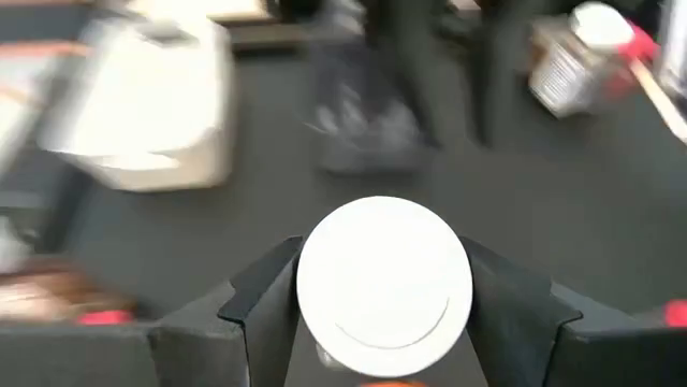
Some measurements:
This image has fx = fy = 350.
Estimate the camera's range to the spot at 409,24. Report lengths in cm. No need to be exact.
Roughly 16 centimetres.
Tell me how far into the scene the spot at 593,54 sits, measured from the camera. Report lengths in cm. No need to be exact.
Roughly 36 centimetres.
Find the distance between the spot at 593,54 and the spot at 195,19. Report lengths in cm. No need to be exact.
Roughly 47 centimetres.
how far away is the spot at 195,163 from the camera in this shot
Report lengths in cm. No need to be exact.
Roughly 35 centimetres.
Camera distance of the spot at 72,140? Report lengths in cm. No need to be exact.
Roughly 33 centimetres.
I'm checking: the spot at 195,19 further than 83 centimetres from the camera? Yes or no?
No.
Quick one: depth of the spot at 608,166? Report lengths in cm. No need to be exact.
Roughly 39 centimetres.
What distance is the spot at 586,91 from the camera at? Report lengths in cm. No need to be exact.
Roughly 40 centimetres.
